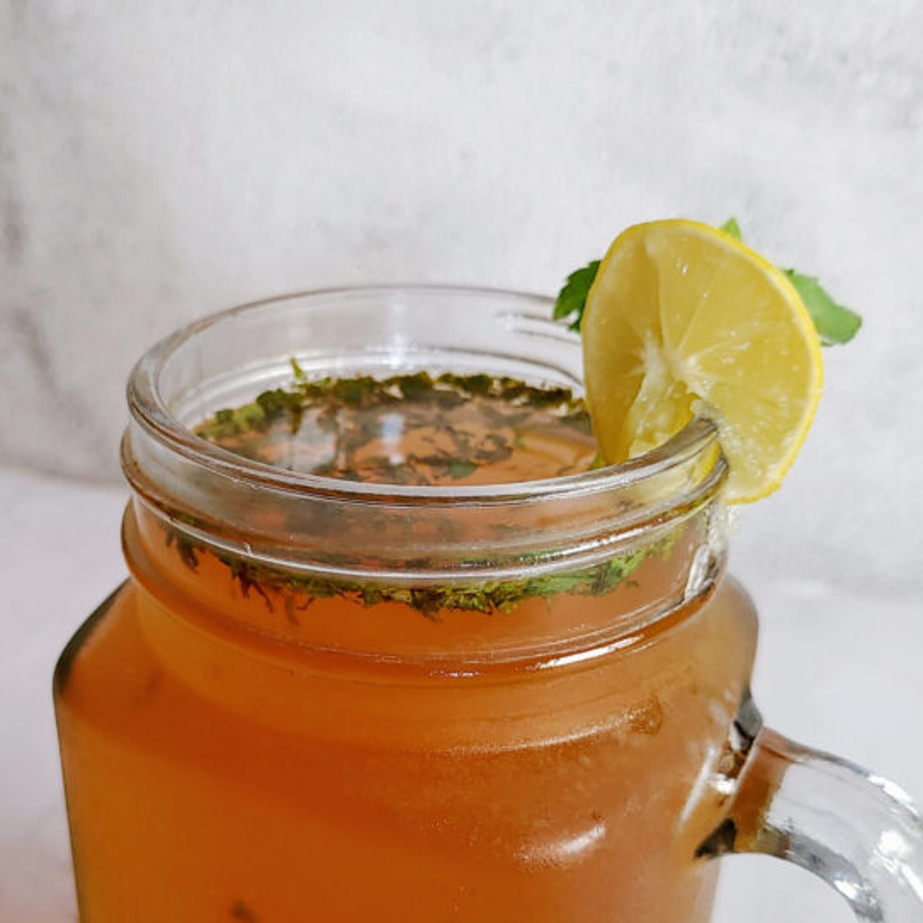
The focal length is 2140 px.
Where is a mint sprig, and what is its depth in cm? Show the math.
Pixel: (803, 286)
Opposite edges: (560, 289), (859, 317)
Span in the image = √((859 − 560)² + (317 − 289)²) = 300 px
True span ≈ 3.7 cm
Depth = focal length × true span / span in the image = 2140 × 3.7 / 300 = 26.4 cm
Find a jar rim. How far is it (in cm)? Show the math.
Pixel: (402, 495)
Opposite edges: (130, 386), (724, 464)
Span in the image = √((724 − 130)² + (464 − 386)²) = 599 px
True span ≈ 6.9 cm
Depth = focal length × true span / span in the image = 2140 × 6.9 / 599 = 24.7 cm
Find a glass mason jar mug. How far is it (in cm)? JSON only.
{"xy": [447, 862], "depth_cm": 24.7}
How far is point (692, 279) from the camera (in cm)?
25.0
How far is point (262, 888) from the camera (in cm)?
25.5
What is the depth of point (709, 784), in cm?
26.4
